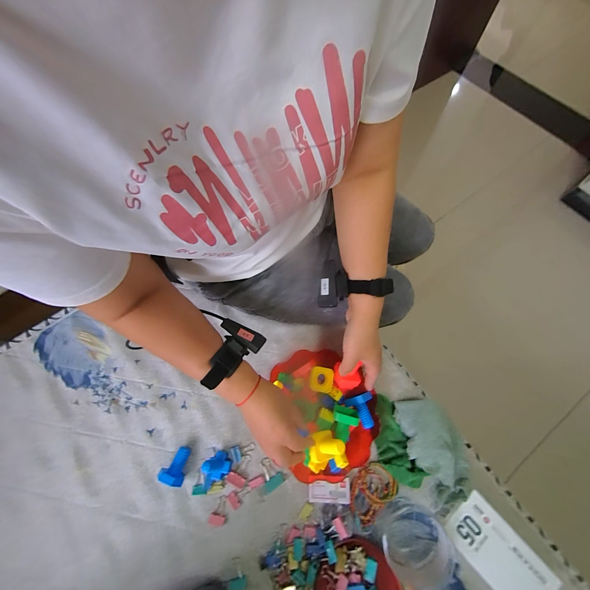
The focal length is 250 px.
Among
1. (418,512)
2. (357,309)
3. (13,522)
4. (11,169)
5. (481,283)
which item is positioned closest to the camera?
(11,169)

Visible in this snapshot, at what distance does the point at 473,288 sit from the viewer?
1.616 m

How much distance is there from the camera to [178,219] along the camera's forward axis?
18.9 cm

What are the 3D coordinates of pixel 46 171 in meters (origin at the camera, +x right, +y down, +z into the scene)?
(-0.130, -0.065, 0.132)

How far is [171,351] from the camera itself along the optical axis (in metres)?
0.316

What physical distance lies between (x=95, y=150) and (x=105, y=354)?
20.32 inches

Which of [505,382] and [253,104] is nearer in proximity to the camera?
[253,104]

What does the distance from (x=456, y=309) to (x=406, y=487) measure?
147.6cm

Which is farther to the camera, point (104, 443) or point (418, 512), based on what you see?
point (104, 443)

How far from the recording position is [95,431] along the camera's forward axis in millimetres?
471

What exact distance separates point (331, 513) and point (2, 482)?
616mm

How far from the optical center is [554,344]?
3.858 ft

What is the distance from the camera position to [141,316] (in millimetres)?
293

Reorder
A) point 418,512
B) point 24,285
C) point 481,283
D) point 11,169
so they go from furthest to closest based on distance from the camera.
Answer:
point 481,283 > point 418,512 > point 24,285 > point 11,169

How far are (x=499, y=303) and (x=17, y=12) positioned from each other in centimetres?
184.2

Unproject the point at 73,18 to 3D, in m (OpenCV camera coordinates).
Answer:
(-0.096, -0.120, 0.109)

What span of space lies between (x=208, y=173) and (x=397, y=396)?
0.485m

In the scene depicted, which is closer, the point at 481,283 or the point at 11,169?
the point at 11,169

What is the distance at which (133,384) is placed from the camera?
0.502 m

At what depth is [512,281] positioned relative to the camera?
141.1cm

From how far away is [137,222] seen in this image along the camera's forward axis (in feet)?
0.578

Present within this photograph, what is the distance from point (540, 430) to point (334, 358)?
1.260m

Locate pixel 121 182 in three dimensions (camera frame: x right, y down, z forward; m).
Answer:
(-0.107, -0.070, 0.155)
